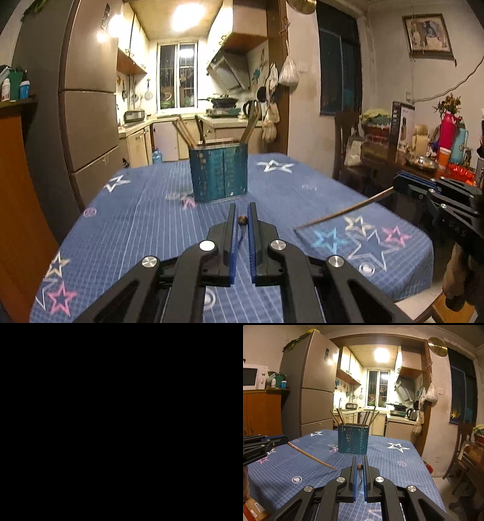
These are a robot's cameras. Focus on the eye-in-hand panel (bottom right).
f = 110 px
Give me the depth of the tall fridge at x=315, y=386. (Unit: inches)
around 38.3 inches
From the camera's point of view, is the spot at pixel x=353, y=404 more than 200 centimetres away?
yes
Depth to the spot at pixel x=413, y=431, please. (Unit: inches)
around 57.1 inches
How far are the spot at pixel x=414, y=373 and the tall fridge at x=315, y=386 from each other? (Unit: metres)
around 1.632 metres
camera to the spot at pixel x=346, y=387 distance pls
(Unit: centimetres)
around 318.7 centimetres
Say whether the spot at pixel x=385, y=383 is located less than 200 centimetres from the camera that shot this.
no
